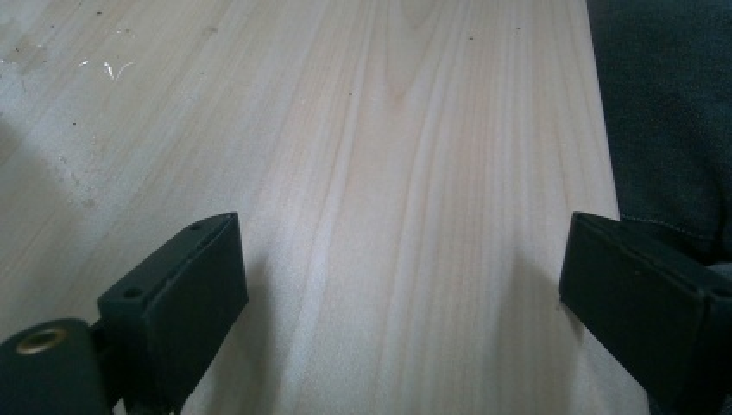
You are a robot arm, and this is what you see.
The spot at 290,57 is at a depth of 14.4 cm.
Compared with the spot at 453,393, the spot at 208,184 is farther from the lens by 2.7 cm.
Between the spot at 156,312 and the spot at 296,144, the lens is nearest to the spot at 156,312.
In camera coordinates, the spot at 213,116 has a depth of 13.0 cm.
The spot at 11,256 lies at roughly 10.5 cm from the camera.
The 3D distance between the spot at 213,116 and the spot at 11,256 comes to 7.0 cm.
